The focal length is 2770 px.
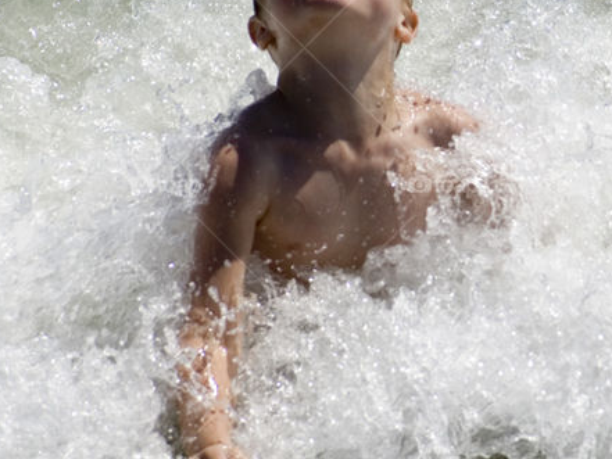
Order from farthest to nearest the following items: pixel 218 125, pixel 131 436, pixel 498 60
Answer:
pixel 498 60 > pixel 218 125 > pixel 131 436

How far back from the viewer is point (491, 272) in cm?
638

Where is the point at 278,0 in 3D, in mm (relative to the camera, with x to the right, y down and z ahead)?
(-64, -526, 6364)

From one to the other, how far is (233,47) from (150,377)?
120 inches

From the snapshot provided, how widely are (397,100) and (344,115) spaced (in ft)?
1.32

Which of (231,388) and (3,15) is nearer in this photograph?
(231,388)

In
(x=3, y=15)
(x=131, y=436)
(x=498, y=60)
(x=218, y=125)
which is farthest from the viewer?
(x=3, y=15)

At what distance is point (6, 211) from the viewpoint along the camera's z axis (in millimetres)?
7008

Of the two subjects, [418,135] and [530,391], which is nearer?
[530,391]

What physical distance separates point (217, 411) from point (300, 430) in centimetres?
17

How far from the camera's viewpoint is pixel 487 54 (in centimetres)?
791

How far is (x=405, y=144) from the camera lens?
262 inches

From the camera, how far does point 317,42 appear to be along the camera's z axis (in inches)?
250

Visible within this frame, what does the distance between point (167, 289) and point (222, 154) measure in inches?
12.9

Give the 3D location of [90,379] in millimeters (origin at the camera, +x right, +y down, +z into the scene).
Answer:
(-446, 311, 5774)

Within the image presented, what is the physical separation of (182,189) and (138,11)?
9.68ft

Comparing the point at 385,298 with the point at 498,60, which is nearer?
the point at 385,298

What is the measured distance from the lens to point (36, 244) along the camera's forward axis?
6703 millimetres

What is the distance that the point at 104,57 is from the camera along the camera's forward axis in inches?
346

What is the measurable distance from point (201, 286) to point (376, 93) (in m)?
0.83

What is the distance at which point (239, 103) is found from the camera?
687 cm

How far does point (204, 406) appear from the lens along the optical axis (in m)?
5.65

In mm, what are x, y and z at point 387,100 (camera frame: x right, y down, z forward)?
(198, -312, 6695)
